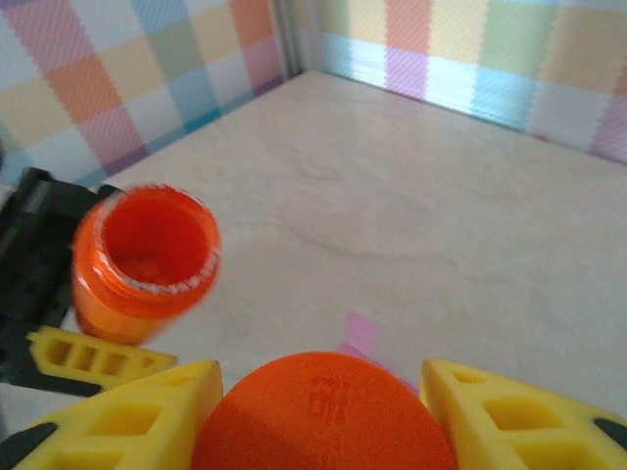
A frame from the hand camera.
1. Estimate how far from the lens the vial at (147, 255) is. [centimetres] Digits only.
17
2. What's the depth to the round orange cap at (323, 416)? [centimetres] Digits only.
7
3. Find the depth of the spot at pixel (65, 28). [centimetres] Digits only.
58
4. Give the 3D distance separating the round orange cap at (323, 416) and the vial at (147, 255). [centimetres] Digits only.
12
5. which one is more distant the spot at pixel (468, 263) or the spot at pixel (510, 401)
spot at pixel (468, 263)
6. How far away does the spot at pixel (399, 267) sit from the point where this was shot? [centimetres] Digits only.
43
